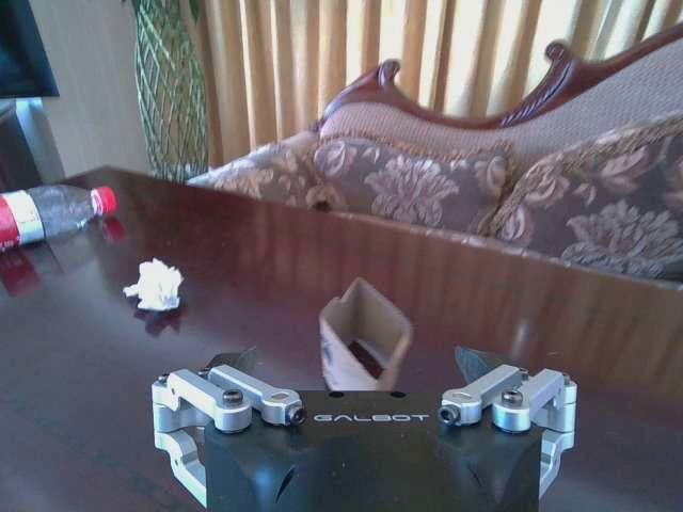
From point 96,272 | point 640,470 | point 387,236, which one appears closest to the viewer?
point 640,470

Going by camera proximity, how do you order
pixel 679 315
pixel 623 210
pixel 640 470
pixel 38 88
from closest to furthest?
pixel 640 470, pixel 679 315, pixel 623 210, pixel 38 88

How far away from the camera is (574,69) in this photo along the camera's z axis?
1.324m

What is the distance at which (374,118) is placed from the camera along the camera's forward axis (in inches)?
62.31

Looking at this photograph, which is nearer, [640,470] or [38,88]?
[640,470]

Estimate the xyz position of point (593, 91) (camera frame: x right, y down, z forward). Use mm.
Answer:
(810, -528, 1303)

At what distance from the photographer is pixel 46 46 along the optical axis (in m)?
2.095

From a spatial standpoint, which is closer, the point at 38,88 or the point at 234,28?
the point at 38,88

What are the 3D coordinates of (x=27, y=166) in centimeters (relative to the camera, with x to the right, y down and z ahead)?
(-166.2, -49.0, 221.1)

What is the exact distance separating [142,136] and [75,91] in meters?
0.467

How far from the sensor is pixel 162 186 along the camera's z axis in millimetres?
635

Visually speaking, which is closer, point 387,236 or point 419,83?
point 387,236

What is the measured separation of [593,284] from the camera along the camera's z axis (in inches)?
15.89

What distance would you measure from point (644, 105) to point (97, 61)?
2.614 m

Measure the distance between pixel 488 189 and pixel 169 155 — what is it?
1497 mm

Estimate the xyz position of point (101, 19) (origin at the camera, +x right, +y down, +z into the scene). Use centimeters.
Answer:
(-131.8, -133.9, 231.2)

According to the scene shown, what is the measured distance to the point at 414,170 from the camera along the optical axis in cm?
140.8

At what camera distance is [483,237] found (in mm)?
1355

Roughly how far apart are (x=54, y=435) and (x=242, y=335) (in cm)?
13.9

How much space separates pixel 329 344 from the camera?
27.3 centimetres

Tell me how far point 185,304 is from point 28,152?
2523mm

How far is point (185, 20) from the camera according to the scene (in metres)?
1.821

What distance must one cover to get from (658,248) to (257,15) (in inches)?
84.35
